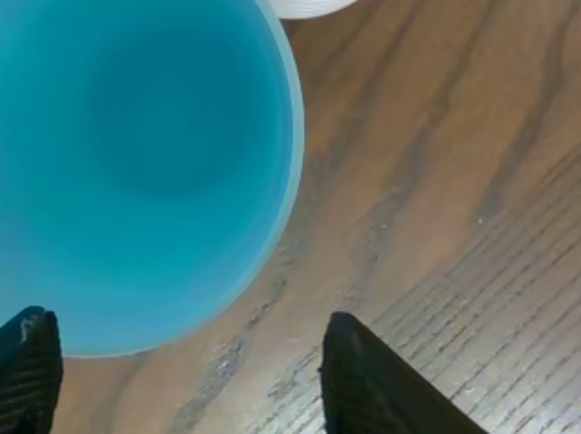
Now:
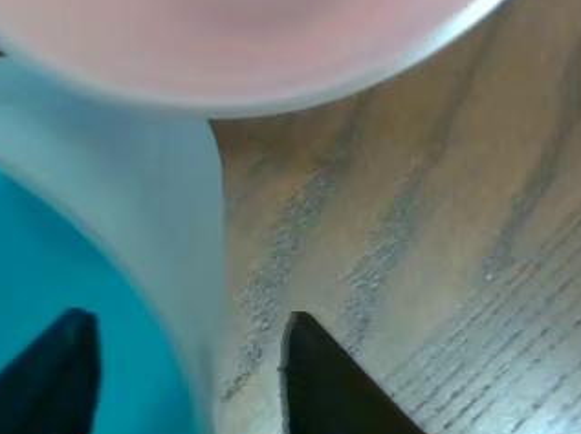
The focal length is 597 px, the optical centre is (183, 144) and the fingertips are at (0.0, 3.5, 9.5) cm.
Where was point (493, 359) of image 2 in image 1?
[482, 292]
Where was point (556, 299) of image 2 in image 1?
[536, 241]
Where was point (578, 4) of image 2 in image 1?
out of view
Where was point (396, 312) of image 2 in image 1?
[401, 249]
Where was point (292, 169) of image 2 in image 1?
[319, 126]
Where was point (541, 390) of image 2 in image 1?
[522, 319]
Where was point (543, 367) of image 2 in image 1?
[523, 298]
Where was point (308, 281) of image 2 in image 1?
[329, 223]
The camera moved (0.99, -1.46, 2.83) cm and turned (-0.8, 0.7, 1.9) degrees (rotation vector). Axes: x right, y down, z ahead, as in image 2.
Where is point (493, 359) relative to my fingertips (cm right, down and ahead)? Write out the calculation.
Match in image 1: (482, 292)
Lens distortion: small
Corrected for the turn = (482, 292) rotated by (0.8, -0.7, -1.9) degrees = (477, 273)
Parallax in y = 273 - 359 = -86 px
Pixels from centre = 273 - 144 = 129 px
Depth = (focal length × move down - pixels from centre × move ahead) / parallax = (597 × (-1.46) - 129 × 2.83) / (-86) = (-871.62 - 365.07) / (-86) = -1236.69 / (-86) = 14.4 cm
Right of the camera ≈ 7.6 cm
Down from the camera ≈ 5.3 cm
Offset = (right, down, depth) - fingertips = (7.6, 5.3, 14.4) - (0.0, 3.5, 9.5) = (7.6, 1.8, 4.9) cm
Between the fingers? no
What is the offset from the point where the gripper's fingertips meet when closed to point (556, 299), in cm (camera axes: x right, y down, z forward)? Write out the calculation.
Match in image 1: (536, 241)
Lens distortion: small
Corrected for the turn = (536, 241) rotated by (0.8, -0.7, -1.9) degrees = (528, 220)
Parallax in y = 220 - 299 = -79 px
Pixels from centre = 220 - 144 = 76 px
Depth = (focal length × move down - pixels from centre × move ahead) / parallax = (597 × (-1.46) - 76 × 2.83) / (-79) = (-871.62 - 215.08) / (-79) = -1086.7 / (-79) = 13.8 cm
Right of the camera = (x - centre x) × depth / focal length = (556 - 183) × 13.8 / 597 = 8.6 cm
Down from the camera = (y - centre y) × depth / focal length = (299 - 144) × 13.8 / 597 = 3.6 cm
Offset = (right, down, depth) - fingertips = (8.6, 3.6, 13.8) - (0.0, 3.5, 9.5) = (8.6, 0.1, 4.3) cm
Between the fingers? no
